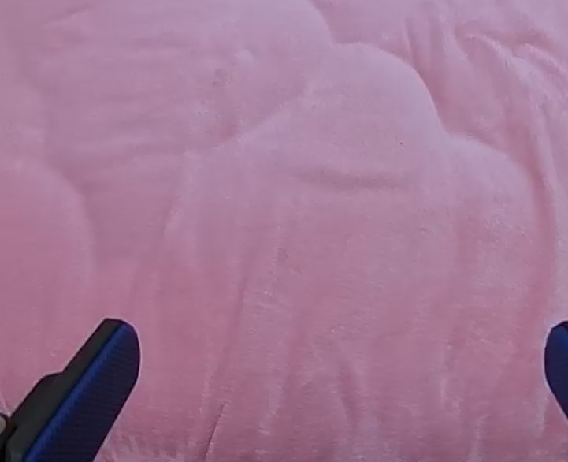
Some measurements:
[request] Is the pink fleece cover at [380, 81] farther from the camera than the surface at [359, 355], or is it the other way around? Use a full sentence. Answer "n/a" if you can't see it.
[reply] Of the pink fleece cover at [380, 81] and the surface at [359, 355], the one farther from the camera is the pink fleece cover at [380, 81].
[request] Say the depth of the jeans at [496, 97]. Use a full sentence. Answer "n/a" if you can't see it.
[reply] n/a
